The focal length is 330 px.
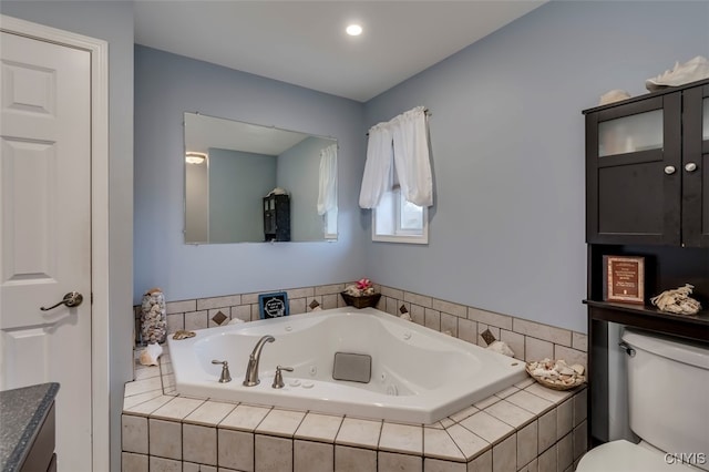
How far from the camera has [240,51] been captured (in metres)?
2.19

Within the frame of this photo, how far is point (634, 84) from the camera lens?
1443mm

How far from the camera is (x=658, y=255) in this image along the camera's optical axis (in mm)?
1371

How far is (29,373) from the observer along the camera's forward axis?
1.47 m

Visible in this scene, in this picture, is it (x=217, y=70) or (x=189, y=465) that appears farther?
(x=217, y=70)

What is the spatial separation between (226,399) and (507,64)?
2.29 meters

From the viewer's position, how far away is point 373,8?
5.75 feet

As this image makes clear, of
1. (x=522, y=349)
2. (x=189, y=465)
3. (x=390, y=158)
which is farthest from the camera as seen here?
(x=390, y=158)

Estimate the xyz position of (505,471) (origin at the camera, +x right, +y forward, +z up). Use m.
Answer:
(0.56, 1.23, -0.88)

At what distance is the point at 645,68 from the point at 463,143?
93 cm

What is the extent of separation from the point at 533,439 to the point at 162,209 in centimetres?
241

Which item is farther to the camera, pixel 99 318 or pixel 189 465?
pixel 99 318

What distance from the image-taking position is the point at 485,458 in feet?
3.83

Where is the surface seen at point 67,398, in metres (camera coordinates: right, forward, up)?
(-1.33, 1.53, -0.75)

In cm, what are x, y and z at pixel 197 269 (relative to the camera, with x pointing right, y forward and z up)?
(-111, 233, -24)

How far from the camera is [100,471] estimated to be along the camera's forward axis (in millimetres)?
1577

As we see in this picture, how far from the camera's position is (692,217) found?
3.73 ft

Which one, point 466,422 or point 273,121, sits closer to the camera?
point 466,422

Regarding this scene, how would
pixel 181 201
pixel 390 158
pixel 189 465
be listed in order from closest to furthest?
pixel 189 465
pixel 181 201
pixel 390 158

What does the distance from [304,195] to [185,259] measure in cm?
103

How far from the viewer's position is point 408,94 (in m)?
2.58

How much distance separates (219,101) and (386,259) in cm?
178

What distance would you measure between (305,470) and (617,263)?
1510 mm
